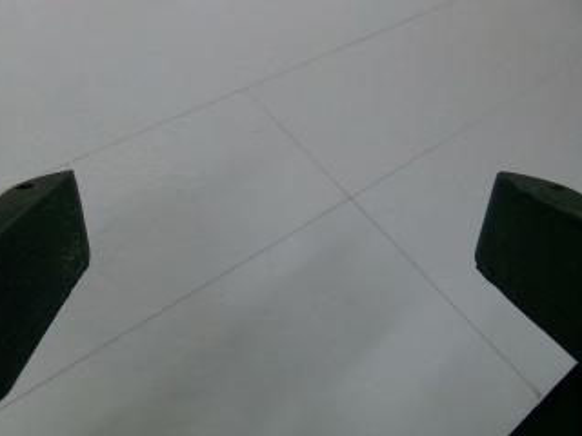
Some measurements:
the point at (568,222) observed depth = 2.7 inches.
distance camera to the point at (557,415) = 6.1 inches.
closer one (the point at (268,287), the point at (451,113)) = The point at (268,287).
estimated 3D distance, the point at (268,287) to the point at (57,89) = 6.6 inches.
